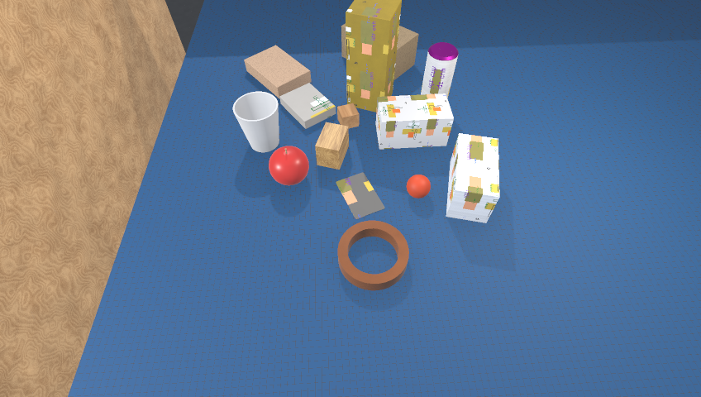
Q1. What's the camera depth reading for the card @ (360, 195) (millimetres)?
A1. 659mm.

Q2. Depth of the box @ (371, 50) from the viewer (millimetres)?
A2. 677mm.

Q3. Which is the more distant of the spot at (409, 50) and the spot at (352, 35)?
A3. The spot at (409, 50).

Q4. Camera-to-spot at (393, 141) range (millimetres)?
A4. 708mm.

Q5. Looking at this photo, what's the depth of the spot at (396, 270) (millimetres)?
A5. 550mm.

Q6. Depth of the spot at (685, 376) from the viewer (millimetres)?
A6. 488mm.

Q7. Range to the spot at (215, 303) (millimetres)?
A7. 548mm.

Q8. Need depth of the spot at (354, 121) from the camera. (Unit: millimetres)
A8. 746mm.

